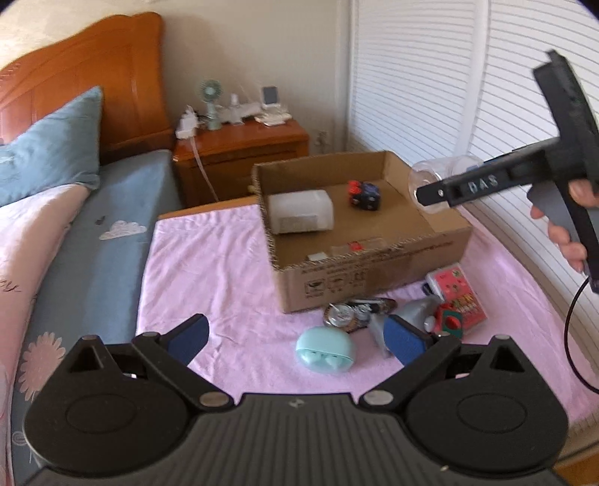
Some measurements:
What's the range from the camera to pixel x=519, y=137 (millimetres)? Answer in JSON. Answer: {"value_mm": 424}
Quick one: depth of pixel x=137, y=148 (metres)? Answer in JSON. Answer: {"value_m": 0.899}
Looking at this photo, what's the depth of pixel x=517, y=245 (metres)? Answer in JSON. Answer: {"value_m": 0.506}
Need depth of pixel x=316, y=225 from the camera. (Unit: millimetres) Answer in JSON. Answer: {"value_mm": 365}
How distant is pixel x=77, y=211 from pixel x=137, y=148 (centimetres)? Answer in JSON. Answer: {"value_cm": 38.9}
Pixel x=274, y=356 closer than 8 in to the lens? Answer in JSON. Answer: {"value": false}
